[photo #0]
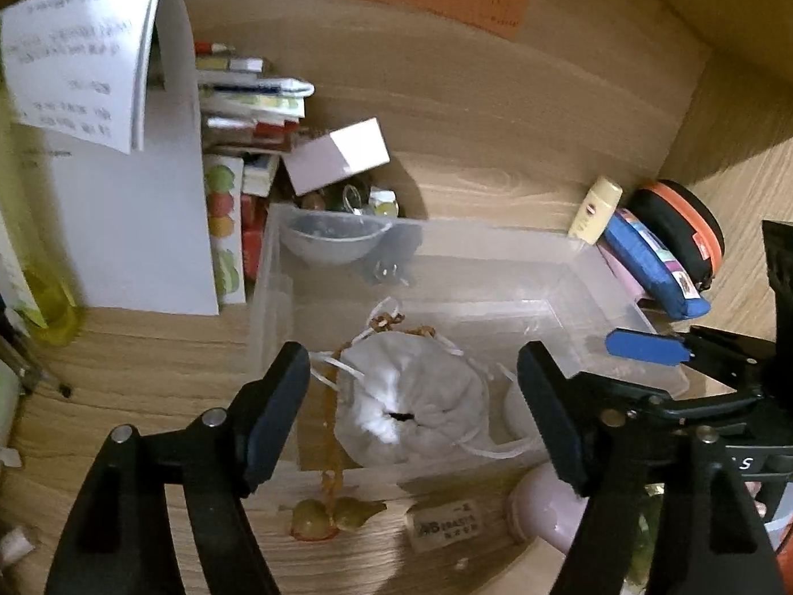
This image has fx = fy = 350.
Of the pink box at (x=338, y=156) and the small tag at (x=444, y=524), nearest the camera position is the small tag.
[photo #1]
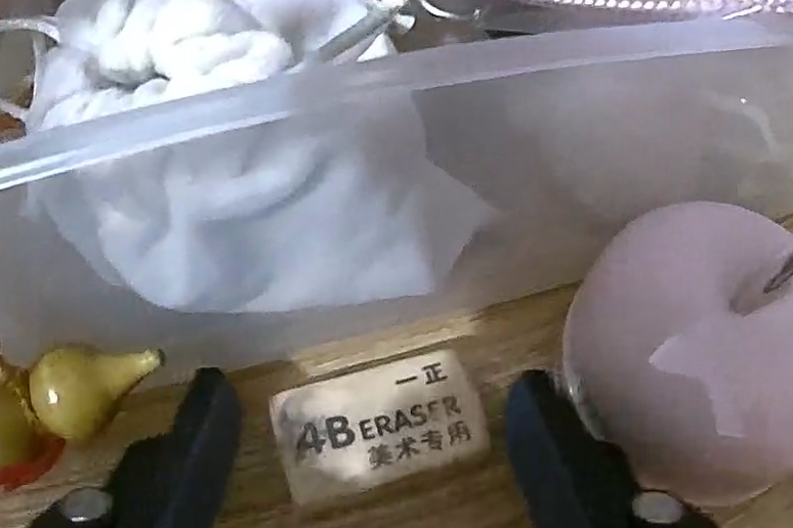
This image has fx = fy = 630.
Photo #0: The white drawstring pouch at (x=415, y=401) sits 0.134 m from the camera.
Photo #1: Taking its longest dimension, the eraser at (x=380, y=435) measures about 0.040 m.
